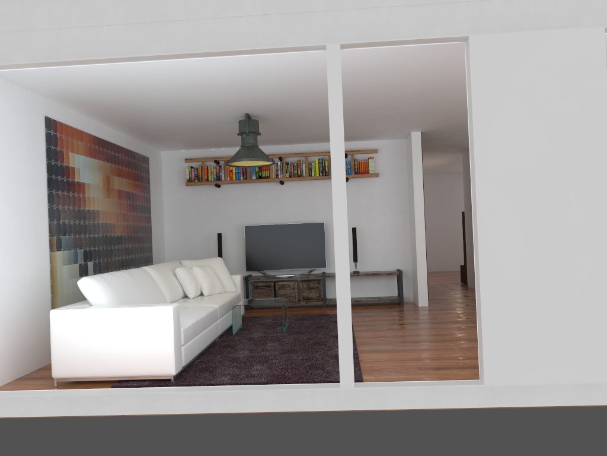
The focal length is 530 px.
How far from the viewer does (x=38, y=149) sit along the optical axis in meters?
4.85

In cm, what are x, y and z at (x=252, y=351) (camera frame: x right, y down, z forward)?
(-48, 116, 498)

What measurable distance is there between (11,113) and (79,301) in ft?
6.59

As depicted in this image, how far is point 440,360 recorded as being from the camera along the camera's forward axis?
4.44 metres

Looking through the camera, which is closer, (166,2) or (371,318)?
(166,2)

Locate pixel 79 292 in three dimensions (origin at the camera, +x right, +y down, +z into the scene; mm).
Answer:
(-2338, 672, 5493)

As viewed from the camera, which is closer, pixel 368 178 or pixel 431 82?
pixel 431 82

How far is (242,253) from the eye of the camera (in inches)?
325

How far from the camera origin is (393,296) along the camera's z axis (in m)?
8.06

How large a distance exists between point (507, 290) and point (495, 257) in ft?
0.66

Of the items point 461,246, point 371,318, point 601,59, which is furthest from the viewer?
point 461,246

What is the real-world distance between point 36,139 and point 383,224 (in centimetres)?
501

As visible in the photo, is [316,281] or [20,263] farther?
[316,281]

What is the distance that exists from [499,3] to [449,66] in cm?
131

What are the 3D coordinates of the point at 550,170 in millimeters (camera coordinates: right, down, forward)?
(1467, -344, 3125)

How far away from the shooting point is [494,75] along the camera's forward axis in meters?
3.15

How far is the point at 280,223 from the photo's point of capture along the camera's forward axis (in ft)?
27.0

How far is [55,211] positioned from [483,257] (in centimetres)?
399

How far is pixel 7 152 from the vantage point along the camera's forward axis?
14.4 ft

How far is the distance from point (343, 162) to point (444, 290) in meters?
6.72

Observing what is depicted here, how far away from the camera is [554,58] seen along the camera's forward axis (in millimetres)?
3127

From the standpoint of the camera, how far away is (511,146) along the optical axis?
124 inches

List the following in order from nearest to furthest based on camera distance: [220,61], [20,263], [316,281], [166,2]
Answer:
[166,2], [220,61], [20,263], [316,281]
